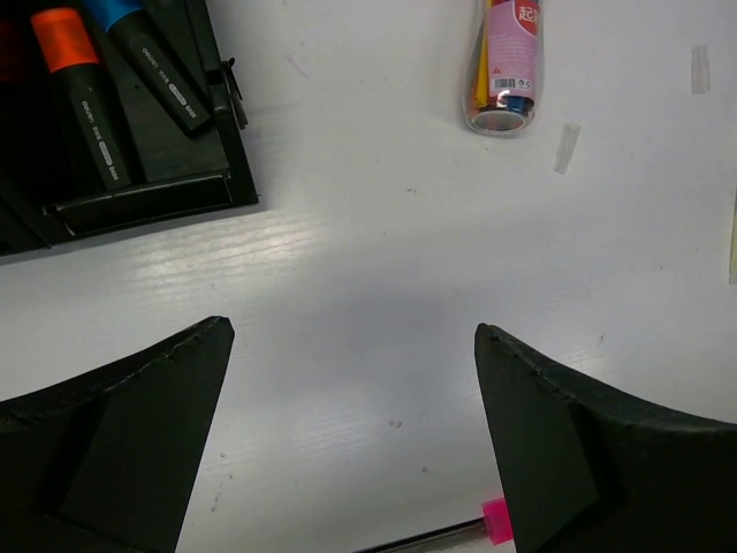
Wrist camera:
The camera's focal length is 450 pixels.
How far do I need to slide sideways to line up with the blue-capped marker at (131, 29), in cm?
Left: 13.4 cm
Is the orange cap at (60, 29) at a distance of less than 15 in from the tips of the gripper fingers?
Yes
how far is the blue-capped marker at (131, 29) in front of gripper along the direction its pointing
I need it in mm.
195 mm
